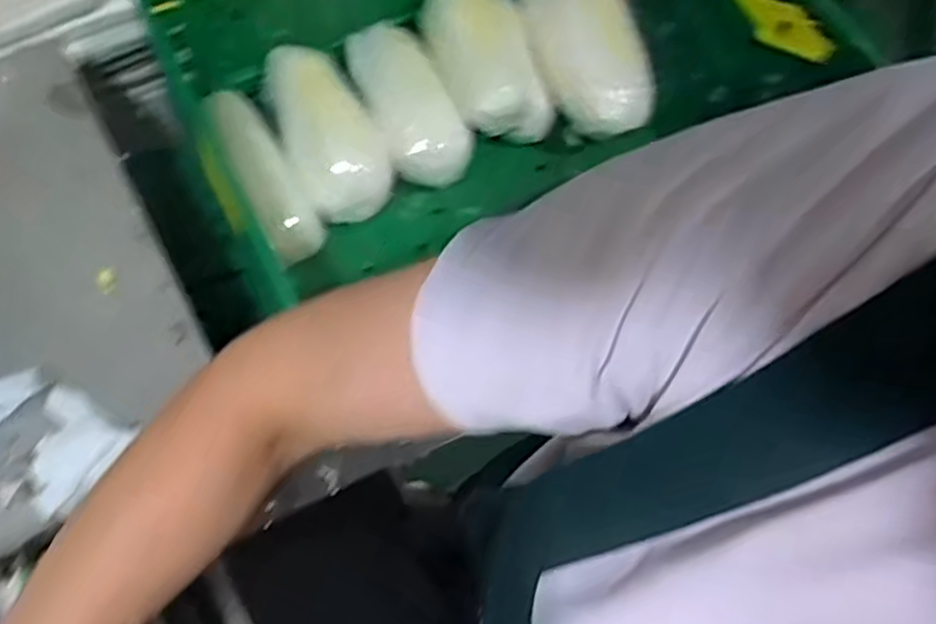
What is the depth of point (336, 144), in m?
0.788
